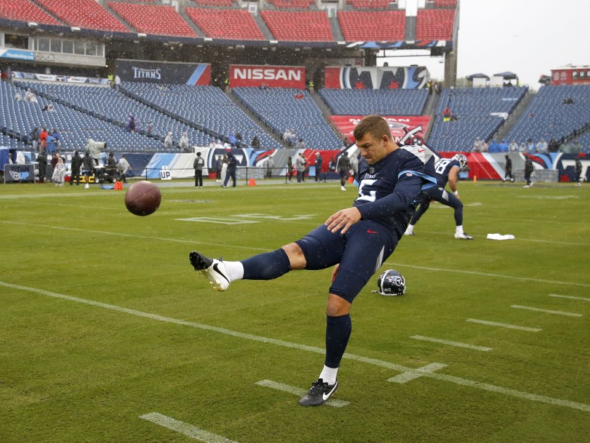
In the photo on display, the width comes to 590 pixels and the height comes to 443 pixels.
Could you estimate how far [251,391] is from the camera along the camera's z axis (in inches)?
173

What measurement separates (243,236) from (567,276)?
18.7 feet

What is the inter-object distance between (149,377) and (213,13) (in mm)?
53710

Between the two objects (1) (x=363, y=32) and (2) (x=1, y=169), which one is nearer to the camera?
(2) (x=1, y=169)

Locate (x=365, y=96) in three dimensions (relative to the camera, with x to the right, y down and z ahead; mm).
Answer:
(5392, -9531, 53941)

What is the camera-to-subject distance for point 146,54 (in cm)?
5249

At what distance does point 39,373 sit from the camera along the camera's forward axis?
4680 mm

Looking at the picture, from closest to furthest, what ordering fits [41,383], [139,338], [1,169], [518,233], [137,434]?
[137,434] → [41,383] → [139,338] → [518,233] → [1,169]

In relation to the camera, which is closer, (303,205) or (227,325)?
(227,325)

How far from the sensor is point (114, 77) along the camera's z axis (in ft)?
160

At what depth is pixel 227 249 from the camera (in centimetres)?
1084

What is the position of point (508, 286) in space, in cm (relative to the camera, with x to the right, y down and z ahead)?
(247, 75, 810)

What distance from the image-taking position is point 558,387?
4.54 meters

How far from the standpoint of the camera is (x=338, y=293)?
425 centimetres

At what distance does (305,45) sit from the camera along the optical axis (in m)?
53.5

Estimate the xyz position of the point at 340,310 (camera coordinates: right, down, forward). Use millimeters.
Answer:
(273, 536, 4257)

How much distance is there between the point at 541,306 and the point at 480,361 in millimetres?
2249

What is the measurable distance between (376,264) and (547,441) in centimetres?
142

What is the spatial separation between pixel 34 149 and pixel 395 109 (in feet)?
92.6

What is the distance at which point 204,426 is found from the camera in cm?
380

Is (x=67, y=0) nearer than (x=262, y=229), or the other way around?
(x=262, y=229)

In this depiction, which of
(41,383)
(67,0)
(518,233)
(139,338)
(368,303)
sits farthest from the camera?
(67,0)

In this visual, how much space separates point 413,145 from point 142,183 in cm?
272
